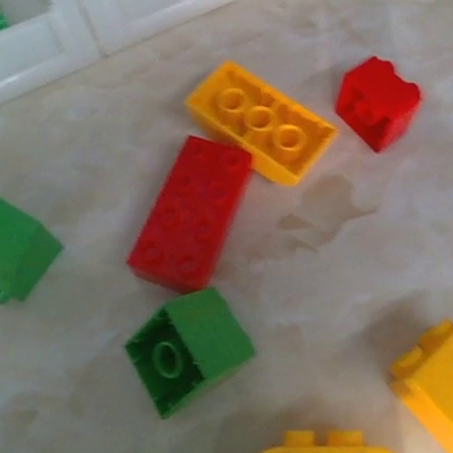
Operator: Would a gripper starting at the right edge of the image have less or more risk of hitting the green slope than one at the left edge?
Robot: less
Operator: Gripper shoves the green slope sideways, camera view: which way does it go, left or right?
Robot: left
